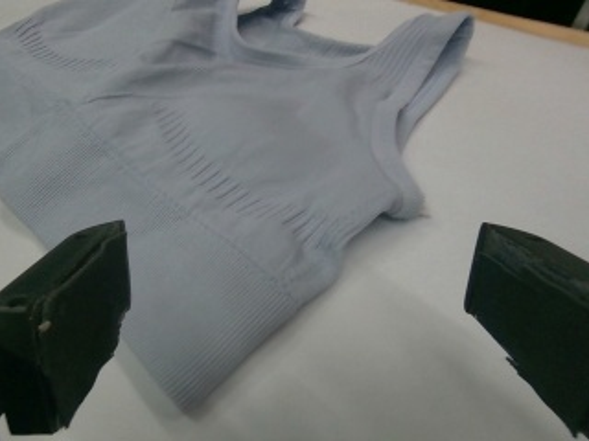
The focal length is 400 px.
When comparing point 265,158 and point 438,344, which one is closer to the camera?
point 438,344

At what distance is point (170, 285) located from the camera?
0.505 feet

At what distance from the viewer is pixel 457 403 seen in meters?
0.14

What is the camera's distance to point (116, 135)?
0.20 meters

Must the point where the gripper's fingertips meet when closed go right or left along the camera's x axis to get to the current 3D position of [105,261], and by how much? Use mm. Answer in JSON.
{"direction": "left", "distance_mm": 35}

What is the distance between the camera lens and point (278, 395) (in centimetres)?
13.8

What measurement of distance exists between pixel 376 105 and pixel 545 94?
13.1 centimetres

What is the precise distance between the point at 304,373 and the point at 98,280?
0.09 meters

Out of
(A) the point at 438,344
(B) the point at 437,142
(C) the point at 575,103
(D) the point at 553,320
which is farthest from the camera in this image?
(C) the point at 575,103

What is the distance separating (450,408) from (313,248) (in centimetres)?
7.4

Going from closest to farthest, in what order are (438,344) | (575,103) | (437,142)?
(438,344) < (437,142) < (575,103)

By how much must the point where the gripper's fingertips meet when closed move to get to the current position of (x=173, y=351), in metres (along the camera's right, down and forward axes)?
(-0.040, 0.040, 0.024)

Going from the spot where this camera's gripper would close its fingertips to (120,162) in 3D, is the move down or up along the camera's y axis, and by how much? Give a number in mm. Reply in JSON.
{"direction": "up", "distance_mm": 36}

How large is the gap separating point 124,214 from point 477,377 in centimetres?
15.7

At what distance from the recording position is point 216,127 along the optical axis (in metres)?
0.22

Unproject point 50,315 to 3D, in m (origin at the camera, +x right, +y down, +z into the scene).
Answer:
(-0.038, 0.015, 0.059)

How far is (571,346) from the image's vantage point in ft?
0.23

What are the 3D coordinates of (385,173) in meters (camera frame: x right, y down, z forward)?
(0.043, -0.023, 0.198)

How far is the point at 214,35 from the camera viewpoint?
11.46 inches

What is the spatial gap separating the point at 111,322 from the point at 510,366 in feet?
0.46

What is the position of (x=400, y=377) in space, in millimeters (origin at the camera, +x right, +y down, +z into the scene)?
(37, 56, 145)

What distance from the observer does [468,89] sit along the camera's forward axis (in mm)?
296

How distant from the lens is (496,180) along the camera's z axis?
0.22 m

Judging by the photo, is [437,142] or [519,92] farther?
[519,92]

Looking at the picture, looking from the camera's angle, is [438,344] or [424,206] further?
[424,206]

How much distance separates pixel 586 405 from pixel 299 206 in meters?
0.13

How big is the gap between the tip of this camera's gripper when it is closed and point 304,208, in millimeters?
69
